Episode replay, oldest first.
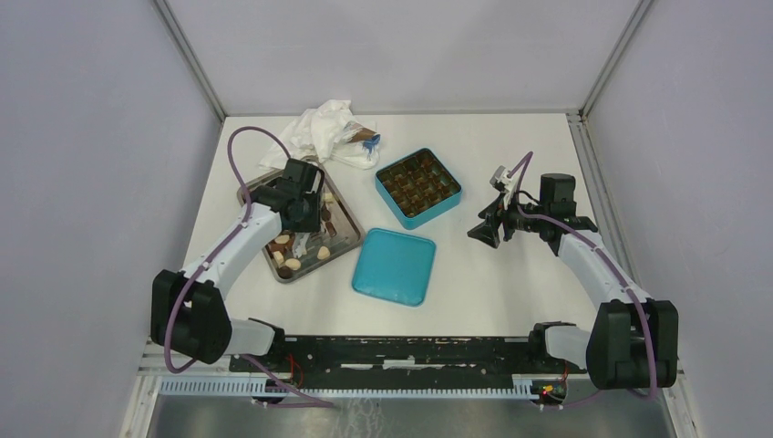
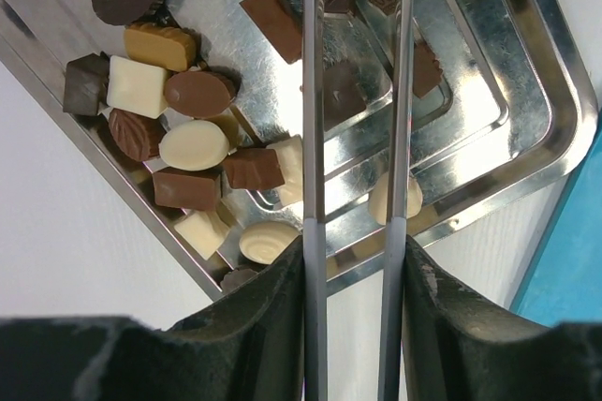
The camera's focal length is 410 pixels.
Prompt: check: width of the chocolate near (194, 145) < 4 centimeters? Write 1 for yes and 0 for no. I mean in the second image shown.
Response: 1

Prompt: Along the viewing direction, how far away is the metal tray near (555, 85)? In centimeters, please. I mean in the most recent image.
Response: The camera is 21.6 centimeters from the metal tray near (555, 85).

